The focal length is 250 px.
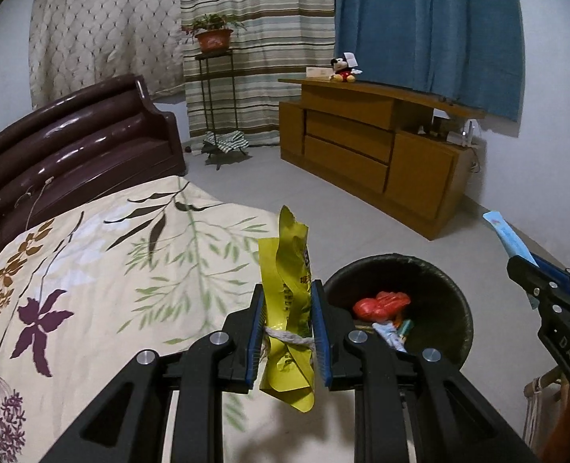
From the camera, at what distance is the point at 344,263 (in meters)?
1.060

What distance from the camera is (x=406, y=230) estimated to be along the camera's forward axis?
1.219m

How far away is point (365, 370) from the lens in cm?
6.2

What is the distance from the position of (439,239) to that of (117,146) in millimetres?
2380

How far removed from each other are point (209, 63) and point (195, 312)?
2096 mm

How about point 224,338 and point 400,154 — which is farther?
point 400,154

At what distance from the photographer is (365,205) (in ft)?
4.650

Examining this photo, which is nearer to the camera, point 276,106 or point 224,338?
point 224,338

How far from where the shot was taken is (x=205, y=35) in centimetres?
129.3

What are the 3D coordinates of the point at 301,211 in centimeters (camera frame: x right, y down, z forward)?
(9.6, -11.4, 138.8)

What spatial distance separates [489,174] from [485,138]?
0.752 feet

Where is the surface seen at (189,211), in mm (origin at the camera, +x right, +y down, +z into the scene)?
(-141, -30, 342)

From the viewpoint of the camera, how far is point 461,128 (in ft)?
3.609

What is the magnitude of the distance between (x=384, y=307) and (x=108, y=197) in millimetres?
583

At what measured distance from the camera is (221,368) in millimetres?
67

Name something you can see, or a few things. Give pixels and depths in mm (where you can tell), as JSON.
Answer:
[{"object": "black round bin", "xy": [449, 281], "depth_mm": 328}, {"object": "dark brown sofa", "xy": [68, 150]}, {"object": "crumpled yellow wrapper", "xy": [289, 281], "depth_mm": 105}, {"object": "wooden cabinet", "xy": [383, 150], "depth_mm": 1155}, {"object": "plant stand", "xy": [210, 98], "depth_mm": 1725}, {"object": "blue sachet", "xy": [508, 238]}]

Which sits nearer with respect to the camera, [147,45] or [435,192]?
[435,192]

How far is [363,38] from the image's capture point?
1323mm
